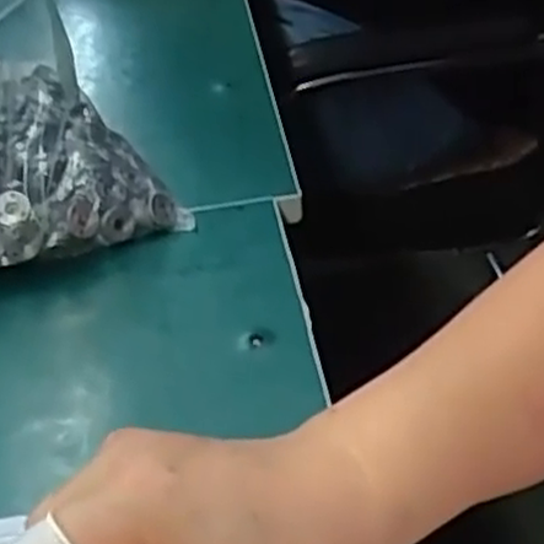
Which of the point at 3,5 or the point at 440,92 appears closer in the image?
the point at 3,5

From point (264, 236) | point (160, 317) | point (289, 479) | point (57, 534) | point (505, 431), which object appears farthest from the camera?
point (264, 236)

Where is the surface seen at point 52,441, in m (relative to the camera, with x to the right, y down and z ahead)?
(-0.086, 0.067, 0.350)

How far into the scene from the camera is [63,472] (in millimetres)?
340

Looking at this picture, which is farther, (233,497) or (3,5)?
(3,5)

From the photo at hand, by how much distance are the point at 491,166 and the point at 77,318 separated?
700mm

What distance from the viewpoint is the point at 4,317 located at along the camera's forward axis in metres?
0.400

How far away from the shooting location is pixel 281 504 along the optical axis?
25.0cm

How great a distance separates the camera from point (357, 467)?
267 mm

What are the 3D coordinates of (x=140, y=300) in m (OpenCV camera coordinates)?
(-0.059, 0.013, 0.407)

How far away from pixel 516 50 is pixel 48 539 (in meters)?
0.731

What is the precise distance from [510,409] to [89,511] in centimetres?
13.5

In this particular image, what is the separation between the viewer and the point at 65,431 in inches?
13.91

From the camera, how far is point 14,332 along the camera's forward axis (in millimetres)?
392

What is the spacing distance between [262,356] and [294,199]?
0.111m

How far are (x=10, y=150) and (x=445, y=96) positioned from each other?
55.7 centimetres

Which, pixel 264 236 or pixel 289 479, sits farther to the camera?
pixel 264 236

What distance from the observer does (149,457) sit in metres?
0.244

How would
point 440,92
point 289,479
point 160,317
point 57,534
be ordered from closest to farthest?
point 57,534, point 289,479, point 160,317, point 440,92

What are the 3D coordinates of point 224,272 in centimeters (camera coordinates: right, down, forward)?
(-2.2, 0.0, 41.6)

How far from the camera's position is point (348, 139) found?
36.11 inches

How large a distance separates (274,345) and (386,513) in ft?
0.405

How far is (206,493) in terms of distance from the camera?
0.240 metres
